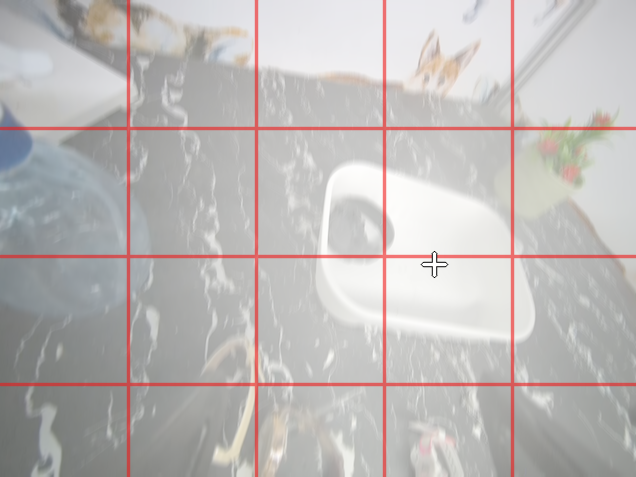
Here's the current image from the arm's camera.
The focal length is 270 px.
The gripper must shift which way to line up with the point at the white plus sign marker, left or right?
Right
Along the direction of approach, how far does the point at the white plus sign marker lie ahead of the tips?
9 inches
